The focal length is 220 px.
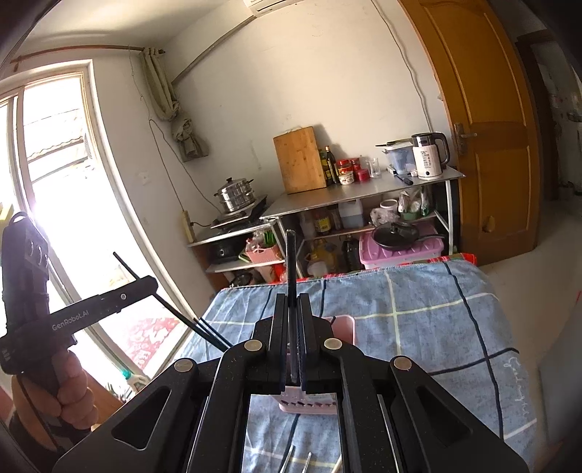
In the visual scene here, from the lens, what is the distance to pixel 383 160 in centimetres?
138.3

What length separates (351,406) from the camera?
0.158 ft

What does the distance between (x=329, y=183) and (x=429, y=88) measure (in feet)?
3.454

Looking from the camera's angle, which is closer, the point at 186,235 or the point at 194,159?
the point at 186,235

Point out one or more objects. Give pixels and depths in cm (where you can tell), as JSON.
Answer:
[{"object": "pink utensil holder", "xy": [309, 405], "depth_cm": 28.4}, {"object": "window", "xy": [55, 153]}]

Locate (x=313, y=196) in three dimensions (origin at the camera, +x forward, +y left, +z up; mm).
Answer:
(1396, -150, 305)

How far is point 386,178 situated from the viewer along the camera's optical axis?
125.0 centimetres

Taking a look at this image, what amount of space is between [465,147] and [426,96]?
0.508m

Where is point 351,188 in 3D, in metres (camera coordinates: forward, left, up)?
(1.292, -0.372, 0.339)

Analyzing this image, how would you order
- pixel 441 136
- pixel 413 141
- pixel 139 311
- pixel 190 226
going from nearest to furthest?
1. pixel 441 136
2. pixel 413 141
3. pixel 190 226
4. pixel 139 311

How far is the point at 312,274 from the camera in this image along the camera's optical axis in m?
1.619

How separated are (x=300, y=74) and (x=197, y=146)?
996 mm

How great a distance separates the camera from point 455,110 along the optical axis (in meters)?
0.802

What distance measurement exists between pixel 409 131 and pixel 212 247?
1695mm

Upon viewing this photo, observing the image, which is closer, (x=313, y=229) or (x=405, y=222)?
(x=405, y=222)

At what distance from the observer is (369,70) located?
109.9cm

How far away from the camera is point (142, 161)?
122.6 cm

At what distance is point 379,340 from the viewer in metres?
0.377
